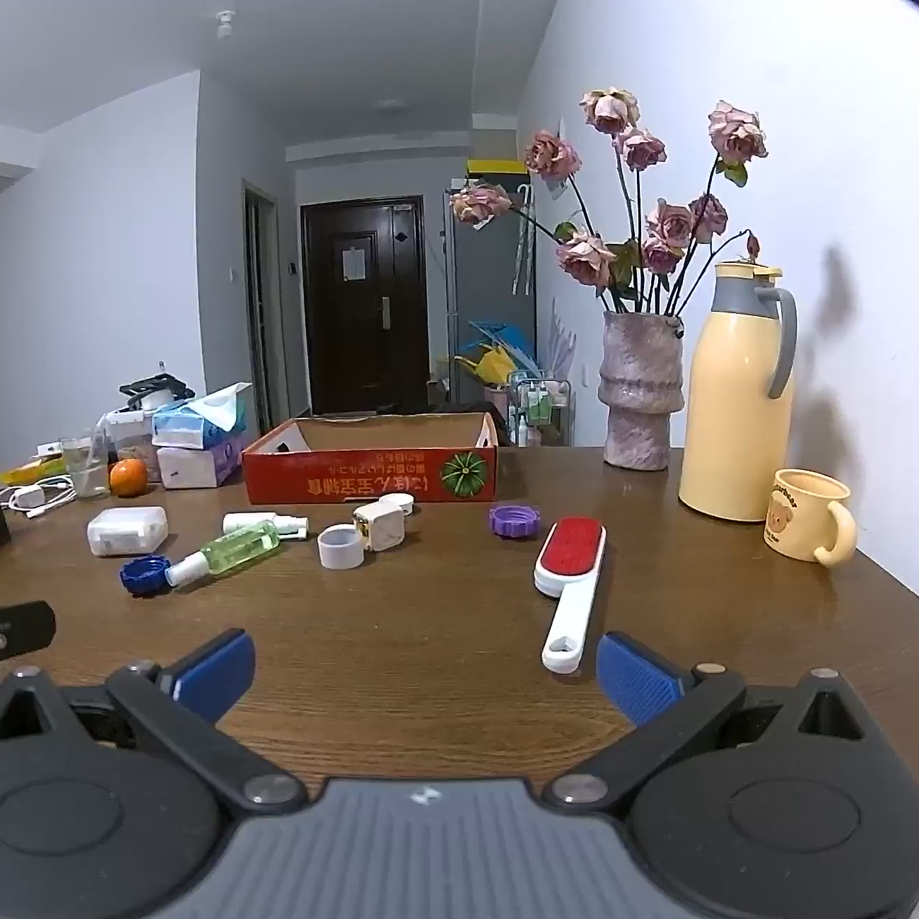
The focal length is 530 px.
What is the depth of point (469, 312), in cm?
314.7
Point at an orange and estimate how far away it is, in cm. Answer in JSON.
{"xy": [129, 473], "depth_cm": 73.5}
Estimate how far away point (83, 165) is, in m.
2.298
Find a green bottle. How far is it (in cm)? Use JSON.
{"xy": [247, 543], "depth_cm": 51.9}
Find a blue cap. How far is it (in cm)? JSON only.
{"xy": [145, 575], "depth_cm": 45.4}
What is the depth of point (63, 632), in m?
0.391
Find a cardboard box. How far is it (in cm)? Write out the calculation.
Position in the image: (432, 457)
Opposite edges: (242, 461), (496, 457)
Apparent span = √((496 − 242)² + (461 − 457)²) = 254 px
Physical span ≈ 32.8 cm
Distance = focal length × physical span ÷ apparent span = 530 × 32.8 ÷ 254 = 68.4 cm
